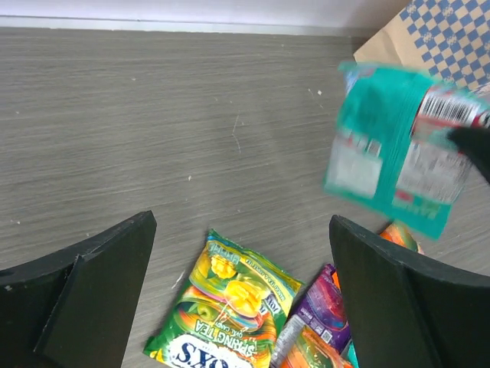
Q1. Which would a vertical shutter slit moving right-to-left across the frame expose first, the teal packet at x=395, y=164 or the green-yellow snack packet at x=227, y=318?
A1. The teal packet

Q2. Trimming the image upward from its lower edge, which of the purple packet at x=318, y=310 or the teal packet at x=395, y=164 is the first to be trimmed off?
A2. The purple packet

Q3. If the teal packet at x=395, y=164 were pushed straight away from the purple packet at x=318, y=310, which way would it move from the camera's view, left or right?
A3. Right

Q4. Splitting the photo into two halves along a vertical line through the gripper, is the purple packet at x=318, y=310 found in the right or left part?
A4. Right

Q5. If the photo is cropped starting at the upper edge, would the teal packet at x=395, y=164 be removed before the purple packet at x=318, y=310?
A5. Yes

